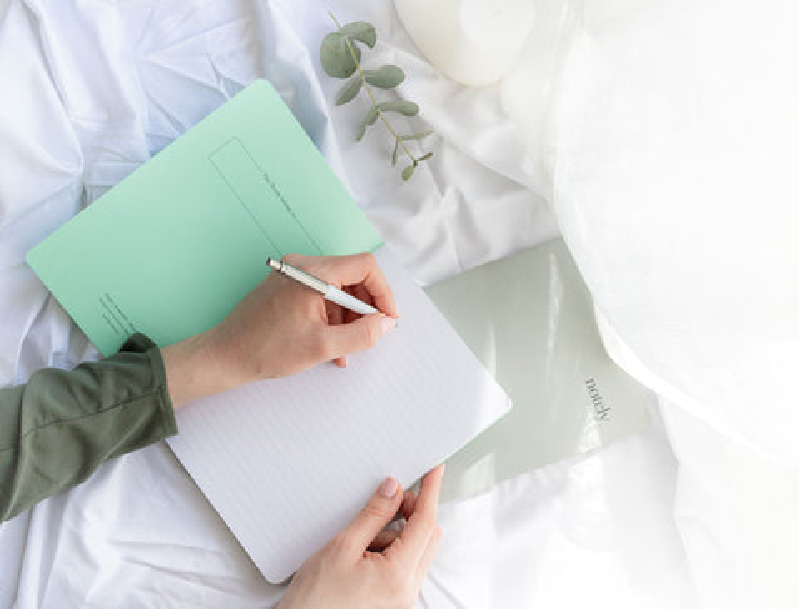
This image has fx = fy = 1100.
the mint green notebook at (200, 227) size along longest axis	0.21 m.
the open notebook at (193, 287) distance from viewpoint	0.79 m.
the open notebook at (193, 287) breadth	0.28 m.
